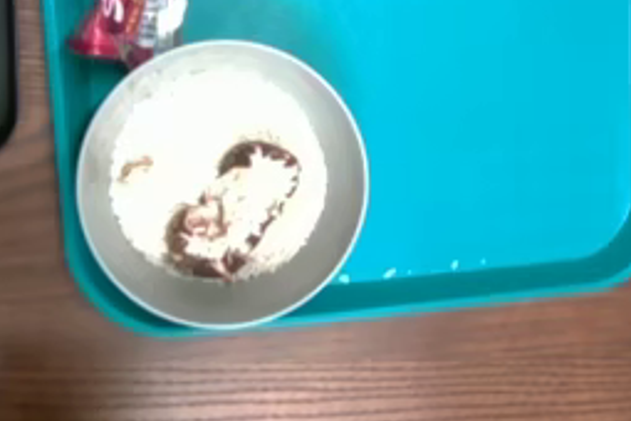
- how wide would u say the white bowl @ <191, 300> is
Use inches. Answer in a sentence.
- I'd estimate 4.9 inches.
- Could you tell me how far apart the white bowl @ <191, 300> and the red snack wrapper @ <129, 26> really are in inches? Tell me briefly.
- Around 4.7 inches.
